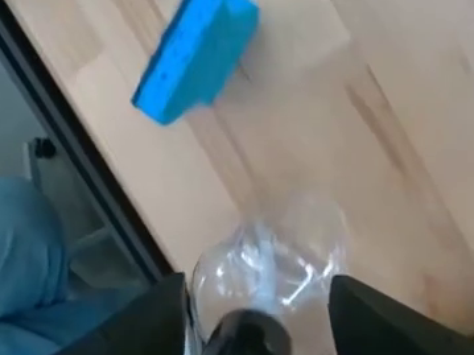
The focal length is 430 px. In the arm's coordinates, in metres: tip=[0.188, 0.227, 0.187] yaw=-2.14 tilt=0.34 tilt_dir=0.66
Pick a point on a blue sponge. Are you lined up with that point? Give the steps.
Blue sponge: pixel (214, 24)
Spot straight below the gripper: (330, 186)
Offset right in the picture ≈ -0.044 m
Offset up in the picture ≈ 0.083 m
Picture right, in the arm's axes = (cos(yaw), sin(yaw)) = (cos(-2.14), sin(-2.14)) = (-0.539, -0.842)
Picture up, in the arm's axes = (-sin(yaw), cos(yaw)) = (0.842, -0.539)
Move = offset right × picture right + offset up × picture up = -0.044 × (-0.539, -0.842) + 0.083 × (0.842, -0.539) = (0.094, -0.008) m
Target = tip + move = (0.188, 0.227) + (0.094, -0.008) = (0.282, 0.219) m
Length of the move = √(0.094² + (-0.008)²) = 0.094 m
Lined up (within 0.02 m)? 0.094 ≥ 0.02, so no
